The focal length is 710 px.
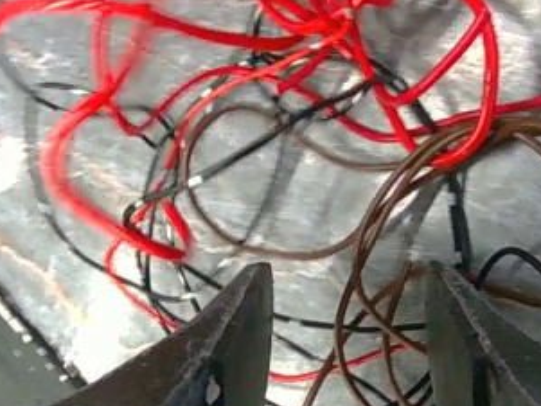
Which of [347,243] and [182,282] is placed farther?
[182,282]

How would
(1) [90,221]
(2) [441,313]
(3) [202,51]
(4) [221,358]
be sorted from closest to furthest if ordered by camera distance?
(4) [221,358], (2) [441,313], (3) [202,51], (1) [90,221]

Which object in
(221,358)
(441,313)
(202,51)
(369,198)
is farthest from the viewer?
(202,51)

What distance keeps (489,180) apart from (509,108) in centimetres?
1.5

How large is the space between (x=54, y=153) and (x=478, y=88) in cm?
13.0

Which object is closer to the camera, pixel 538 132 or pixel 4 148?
pixel 538 132

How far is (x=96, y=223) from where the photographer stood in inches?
8.21

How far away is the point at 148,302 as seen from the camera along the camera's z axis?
0.659 feet

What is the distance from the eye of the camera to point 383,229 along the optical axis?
0.509 feet

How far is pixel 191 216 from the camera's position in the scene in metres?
0.187

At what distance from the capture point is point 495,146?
0.138 metres

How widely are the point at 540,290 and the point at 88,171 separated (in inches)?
5.10

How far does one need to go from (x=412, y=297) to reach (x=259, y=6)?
0.076 meters

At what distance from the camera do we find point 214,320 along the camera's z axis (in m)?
0.114

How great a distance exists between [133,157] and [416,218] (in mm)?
84

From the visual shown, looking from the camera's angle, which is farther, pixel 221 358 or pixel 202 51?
pixel 202 51

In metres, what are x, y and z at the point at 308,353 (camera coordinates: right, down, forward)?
(0.009, 0.037, 0.172)

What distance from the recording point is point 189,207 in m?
0.187

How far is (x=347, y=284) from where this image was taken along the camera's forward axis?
0.525ft

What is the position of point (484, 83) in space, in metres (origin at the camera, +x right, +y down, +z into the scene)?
(0.042, -0.023, 0.133)

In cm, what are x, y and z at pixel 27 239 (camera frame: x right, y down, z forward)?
(-7.4, 1.1, 22.7)

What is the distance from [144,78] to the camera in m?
0.190
